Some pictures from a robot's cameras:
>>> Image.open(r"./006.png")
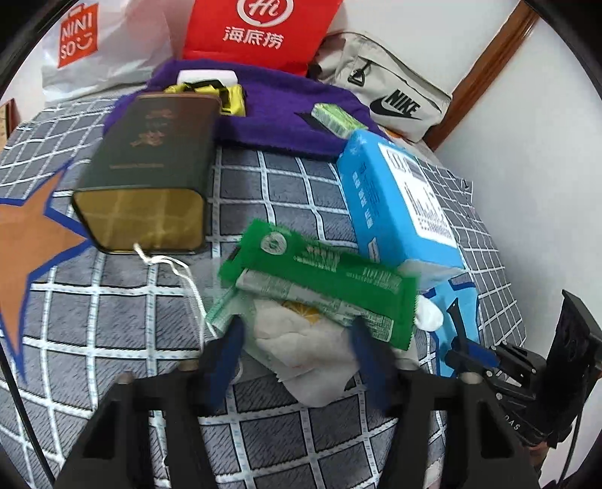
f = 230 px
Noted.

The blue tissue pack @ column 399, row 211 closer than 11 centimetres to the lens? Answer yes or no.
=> No.
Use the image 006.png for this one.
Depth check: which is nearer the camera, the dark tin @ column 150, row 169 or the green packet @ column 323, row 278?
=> dark tin
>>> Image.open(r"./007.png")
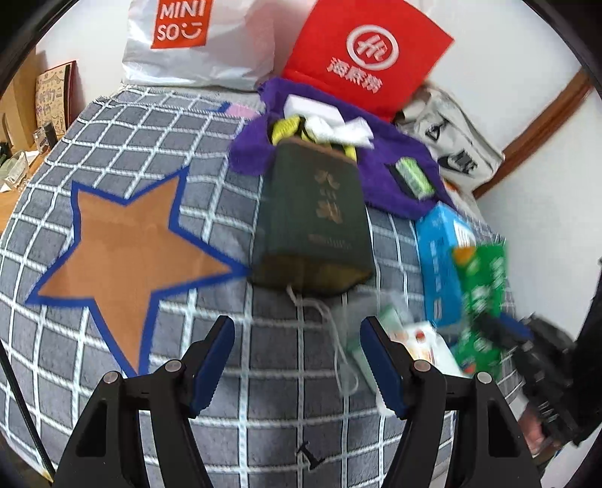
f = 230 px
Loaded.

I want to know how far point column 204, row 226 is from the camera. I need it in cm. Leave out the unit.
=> 17.5
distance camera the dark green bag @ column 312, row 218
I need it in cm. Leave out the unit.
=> 14.5
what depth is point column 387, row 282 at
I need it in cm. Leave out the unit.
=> 23.3
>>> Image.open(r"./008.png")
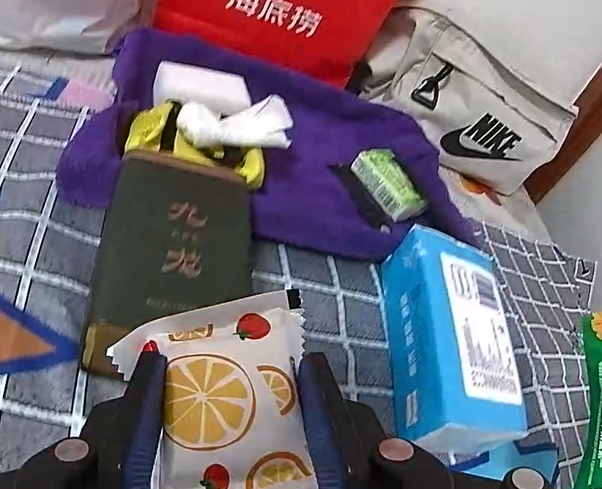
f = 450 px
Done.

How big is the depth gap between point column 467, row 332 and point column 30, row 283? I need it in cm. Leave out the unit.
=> 7.1
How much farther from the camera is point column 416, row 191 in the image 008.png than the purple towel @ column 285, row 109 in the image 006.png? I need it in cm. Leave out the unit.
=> 15.9
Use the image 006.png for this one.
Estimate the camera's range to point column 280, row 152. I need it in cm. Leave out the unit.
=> 22.5
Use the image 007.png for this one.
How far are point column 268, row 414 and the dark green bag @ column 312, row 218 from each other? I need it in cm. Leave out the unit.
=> 14.0
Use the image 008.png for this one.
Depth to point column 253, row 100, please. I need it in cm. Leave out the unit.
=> 44.0
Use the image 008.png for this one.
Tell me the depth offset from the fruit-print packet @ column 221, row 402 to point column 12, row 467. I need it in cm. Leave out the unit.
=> 4.7
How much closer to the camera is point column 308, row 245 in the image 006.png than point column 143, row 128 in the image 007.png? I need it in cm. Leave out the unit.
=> 4.7
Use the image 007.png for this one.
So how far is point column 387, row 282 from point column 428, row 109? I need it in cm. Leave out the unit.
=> 38.7
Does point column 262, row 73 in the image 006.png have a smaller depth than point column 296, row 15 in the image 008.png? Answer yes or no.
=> Yes.
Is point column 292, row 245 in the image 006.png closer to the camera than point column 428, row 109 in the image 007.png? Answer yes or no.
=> Yes.
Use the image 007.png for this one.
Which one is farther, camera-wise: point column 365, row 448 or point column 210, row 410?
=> point column 365, row 448
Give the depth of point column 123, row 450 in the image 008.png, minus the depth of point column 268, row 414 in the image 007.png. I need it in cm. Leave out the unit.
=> -6.3
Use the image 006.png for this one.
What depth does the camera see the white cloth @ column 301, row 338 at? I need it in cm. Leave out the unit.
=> 11.7
